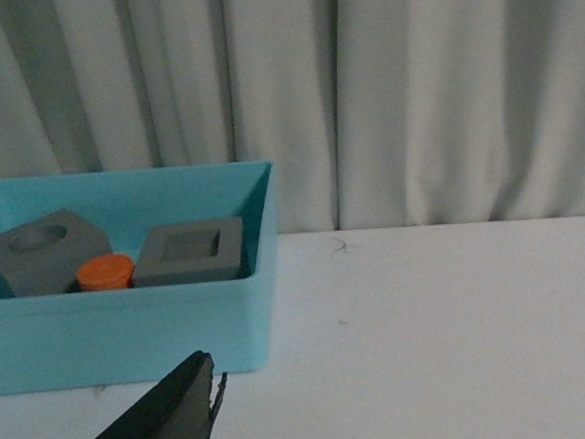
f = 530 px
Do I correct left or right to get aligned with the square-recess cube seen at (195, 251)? left
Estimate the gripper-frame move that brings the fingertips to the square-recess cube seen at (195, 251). left: 16.1 cm, down: 18.1 cm and forward: 33.2 cm
